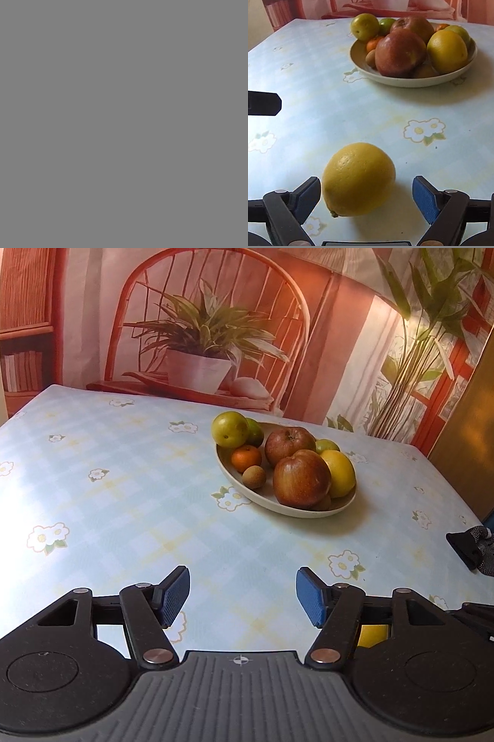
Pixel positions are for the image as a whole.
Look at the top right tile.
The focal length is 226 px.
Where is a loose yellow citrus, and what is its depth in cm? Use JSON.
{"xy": [358, 178], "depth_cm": 13.1}
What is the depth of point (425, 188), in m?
0.108
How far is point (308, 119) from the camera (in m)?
0.283
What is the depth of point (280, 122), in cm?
29.0
